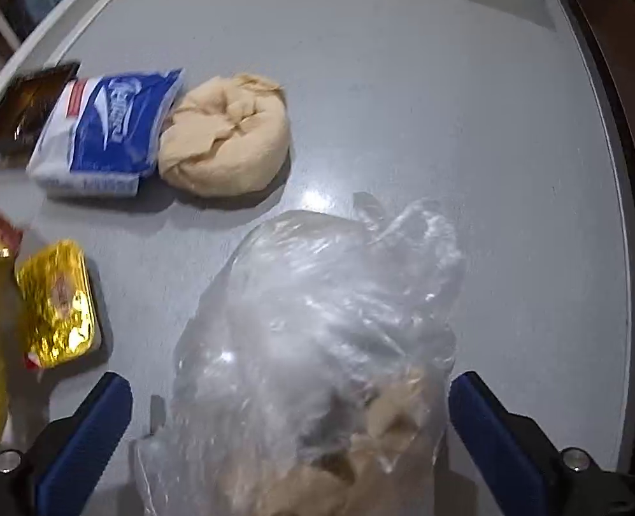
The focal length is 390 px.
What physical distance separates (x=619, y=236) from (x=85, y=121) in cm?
25.2

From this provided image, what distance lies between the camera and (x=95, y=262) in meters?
0.145

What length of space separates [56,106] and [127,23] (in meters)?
0.114

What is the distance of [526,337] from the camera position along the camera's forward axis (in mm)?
136

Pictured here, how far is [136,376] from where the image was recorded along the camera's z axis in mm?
129

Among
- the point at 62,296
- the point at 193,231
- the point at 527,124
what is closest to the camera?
the point at 62,296

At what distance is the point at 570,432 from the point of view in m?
0.121

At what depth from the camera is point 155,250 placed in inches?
5.82

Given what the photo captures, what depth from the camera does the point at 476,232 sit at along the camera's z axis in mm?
152

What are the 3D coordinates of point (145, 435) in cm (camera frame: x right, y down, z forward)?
(-6.1, 6.4, 12.1)

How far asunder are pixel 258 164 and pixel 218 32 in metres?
0.120

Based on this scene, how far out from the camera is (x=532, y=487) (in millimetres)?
62

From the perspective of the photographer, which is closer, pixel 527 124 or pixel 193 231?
pixel 193 231

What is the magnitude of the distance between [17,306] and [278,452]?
0.353 ft

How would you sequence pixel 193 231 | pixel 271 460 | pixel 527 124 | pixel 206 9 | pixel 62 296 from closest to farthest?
1. pixel 271 460
2. pixel 62 296
3. pixel 193 231
4. pixel 527 124
5. pixel 206 9

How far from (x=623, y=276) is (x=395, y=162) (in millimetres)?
124

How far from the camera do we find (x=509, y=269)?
146 millimetres

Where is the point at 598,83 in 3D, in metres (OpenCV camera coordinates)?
(0.188, -0.117, 0.191)

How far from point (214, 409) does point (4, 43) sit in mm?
763

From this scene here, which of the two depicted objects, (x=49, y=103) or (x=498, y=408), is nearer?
(x=498, y=408)

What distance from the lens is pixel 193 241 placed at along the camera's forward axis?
149mm

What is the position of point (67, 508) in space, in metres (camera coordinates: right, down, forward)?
(-0.052, 0.053, 0.058)

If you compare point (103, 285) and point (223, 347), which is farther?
point (103, 285)
